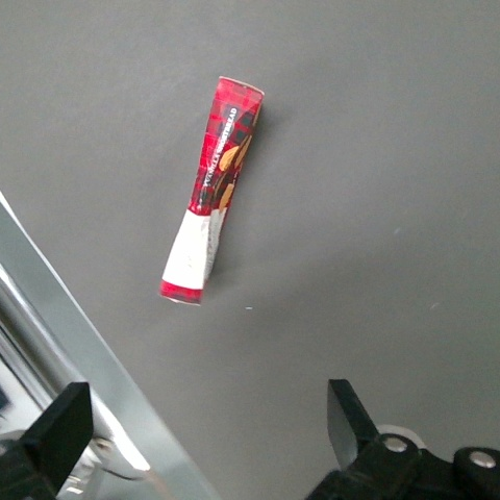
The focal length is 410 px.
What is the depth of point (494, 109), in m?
0.453
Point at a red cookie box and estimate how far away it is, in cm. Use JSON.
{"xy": [211, 186], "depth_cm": 36.1}
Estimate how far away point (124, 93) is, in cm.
44.3
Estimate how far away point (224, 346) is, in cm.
52.2
